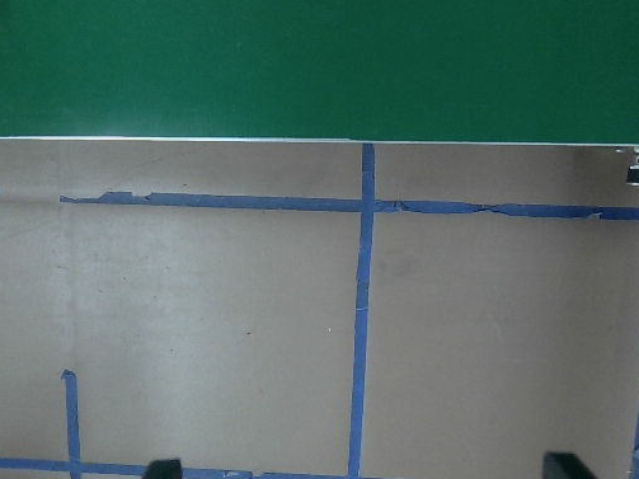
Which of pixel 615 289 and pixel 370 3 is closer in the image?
pixel 370 3

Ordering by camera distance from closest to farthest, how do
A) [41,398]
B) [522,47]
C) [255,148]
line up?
[522,47] < [255,148] < [41,398]

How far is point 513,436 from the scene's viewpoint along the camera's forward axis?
0.50m

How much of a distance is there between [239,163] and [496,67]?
204mm

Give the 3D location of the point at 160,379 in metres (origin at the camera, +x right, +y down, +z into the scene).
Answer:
(-0.136, 0.120, 0.502)

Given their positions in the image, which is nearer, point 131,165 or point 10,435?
point 131,165

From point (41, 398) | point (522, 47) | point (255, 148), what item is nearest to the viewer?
point (522, 47)

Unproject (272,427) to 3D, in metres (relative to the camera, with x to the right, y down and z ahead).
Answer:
(-0.040, 0.162, 0.504)

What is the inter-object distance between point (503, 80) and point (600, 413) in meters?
0.29

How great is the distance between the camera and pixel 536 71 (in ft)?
1.26

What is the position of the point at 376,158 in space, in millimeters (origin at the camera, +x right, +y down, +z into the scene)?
(45, -64, 468)

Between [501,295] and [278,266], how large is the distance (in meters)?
0.18

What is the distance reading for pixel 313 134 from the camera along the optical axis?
392 millimetres

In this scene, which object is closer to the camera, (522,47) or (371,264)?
(522,47)

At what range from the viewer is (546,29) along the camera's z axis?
381 mm

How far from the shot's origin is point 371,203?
473 millimetres

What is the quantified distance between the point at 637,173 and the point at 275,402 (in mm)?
332

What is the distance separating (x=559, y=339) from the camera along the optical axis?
48.3 cm

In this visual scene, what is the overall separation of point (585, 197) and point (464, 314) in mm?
131

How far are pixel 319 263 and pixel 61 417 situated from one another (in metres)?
0.26

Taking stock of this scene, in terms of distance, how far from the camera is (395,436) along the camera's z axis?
1.642 feet

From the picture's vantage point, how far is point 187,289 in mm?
489

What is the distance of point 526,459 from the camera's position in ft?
1.64
